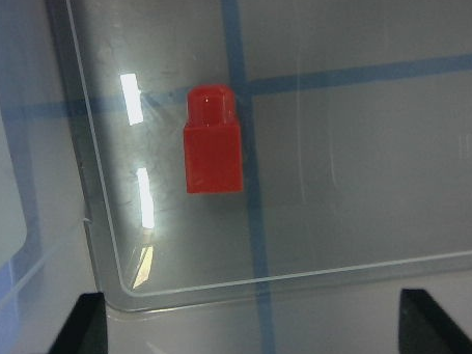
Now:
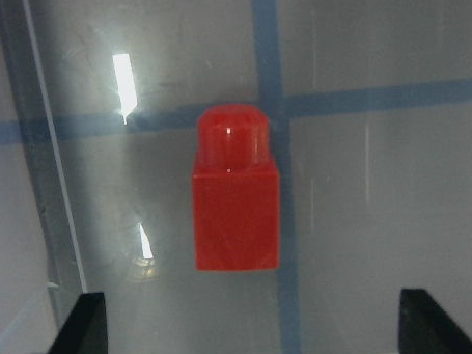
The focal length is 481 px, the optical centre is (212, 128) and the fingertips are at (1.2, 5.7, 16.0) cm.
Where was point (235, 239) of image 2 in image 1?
[213, 170]
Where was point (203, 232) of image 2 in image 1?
[191, 166]
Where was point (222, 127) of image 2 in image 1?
[202, 97]
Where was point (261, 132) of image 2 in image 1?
[228, 99]
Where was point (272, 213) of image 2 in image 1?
[236, 152]
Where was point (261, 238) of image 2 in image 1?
[230, 170]
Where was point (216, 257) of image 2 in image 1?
[200, 183]
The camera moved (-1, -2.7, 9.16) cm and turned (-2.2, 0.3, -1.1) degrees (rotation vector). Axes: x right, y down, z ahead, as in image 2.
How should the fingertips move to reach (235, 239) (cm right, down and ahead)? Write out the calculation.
In image 1: (213, 170)
Lens distortion: small
Without the rotation = (213, 170) rotated by (2.2, -0.3, 1.1) degrees = (210, 151)
Parallax in y = 151 - 239 = -88 px
Pixels from centre = 151 - 128 = 23 px
Depth = (focal length * move down - pixels from centre * move ahead) / parallax = (481 * (-2.7) - 23 * 9.16) / (-88) = (-1298.7 - 210.68) / (-88) = -1509.38 / (-88) = 17.2 cm
Right of the camera = (x - centre x) * depth / focal length = (235 - 212) * 17.2 / 481 = 0.8 cm
Down from the camera = (y - centre y) * depth / focal length = (239 - 128) * 17.2 / 481 = 4.0 cm
From the fingertips = (right, down, depth) - fingertips = (0.8, 4.0, 17.2) - (1.2, 5.7, 16.0) = (-0.4, -1.7, 1.2) cm
Would the fingertips close on that exact spot? maybe
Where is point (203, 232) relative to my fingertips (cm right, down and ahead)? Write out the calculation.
In image 1: (191, 166)
Lens distortion: small
Without the rotation = (191, 166) rotated by (2.2, -0.3, 1.1) degrees = (188, 147)
Parallax in y = 147 - 232 = -85 px
Pixels from centre = 147 - 128 = 19 px
Depth = (focal length * move down - pixels from centre * move ahead) / parallax = (481 * (-2.7) - 19 * 9.16) / (-85) = (-1298.7 - 174.04) / (-85) = -1472.74 / (-85) = 17.3 cm
Right of the camera = (x - centre x) * depth / focal length = (203 - 212) * 17.3 / 481 = -0.3 cm
Down from the camera = (y - centre y) * depth / focal length = (232 - 128) * 17.3 / 481 = 3.7 cm
From the fingertips = (right, down, depth) - fingertips = (-0.3, 3.7, 17.3) - (1.2, 5.7, 16.0) = (-1.5, -2.0, 1.3) cm
Would the fingertips close on that exact spot? no
